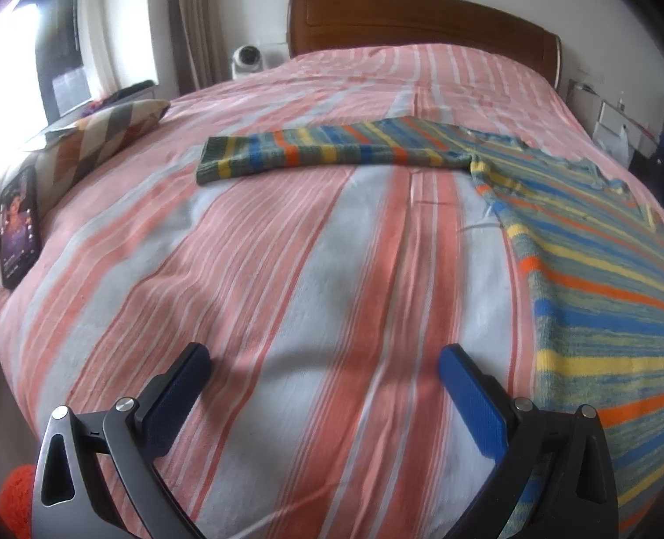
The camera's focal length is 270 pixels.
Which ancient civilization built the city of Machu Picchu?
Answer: The Inca built Machu Picchu in the 15th century.
quick check: the surface at (x=325, y=169) or the surface at (x=173, y=113) closer to cam?
Answer: the surface at (x=325, y=169)
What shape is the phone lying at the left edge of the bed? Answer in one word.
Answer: Rectangular
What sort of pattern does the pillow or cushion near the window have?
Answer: It has a checked pattern of light and dark patches.
In terms of distance from the camera, does the bed at (x=282, y=285) exceed the surface at (x=458, y=139)? Answer yes or no.
Answer: no
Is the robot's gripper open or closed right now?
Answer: Wide open
